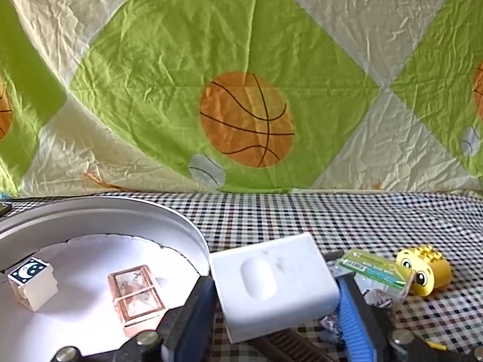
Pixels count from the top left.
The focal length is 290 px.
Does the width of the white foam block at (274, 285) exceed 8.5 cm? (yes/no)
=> no
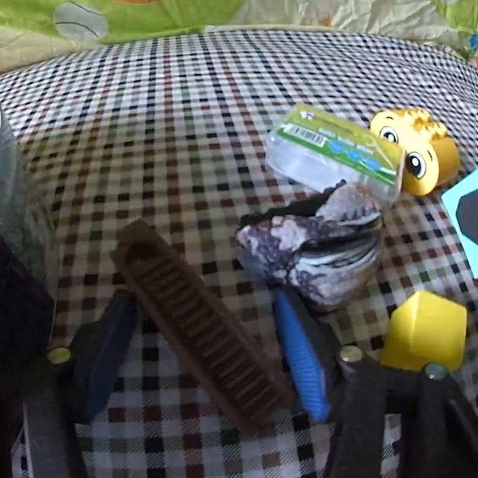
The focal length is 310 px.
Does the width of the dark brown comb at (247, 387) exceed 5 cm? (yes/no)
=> no
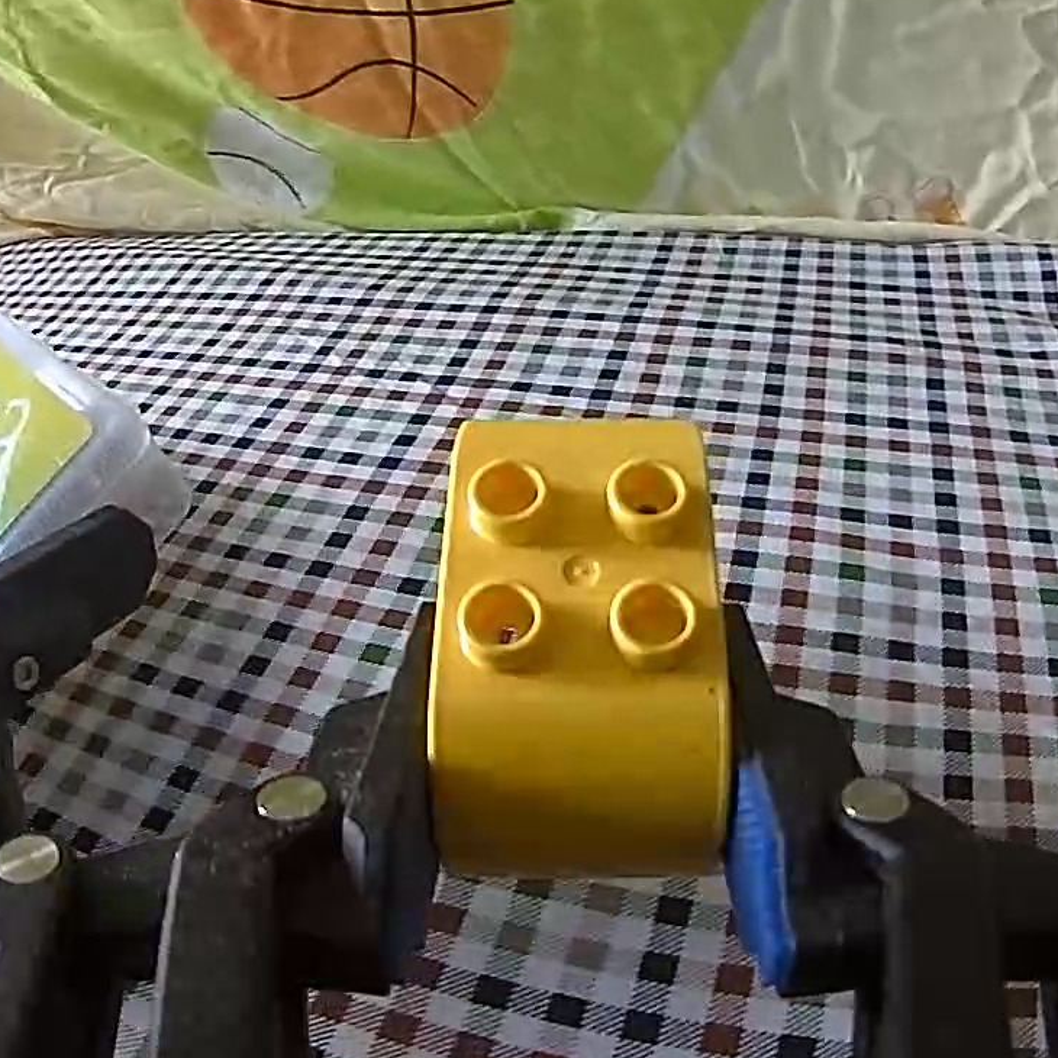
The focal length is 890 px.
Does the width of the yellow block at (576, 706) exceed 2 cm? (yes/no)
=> yes
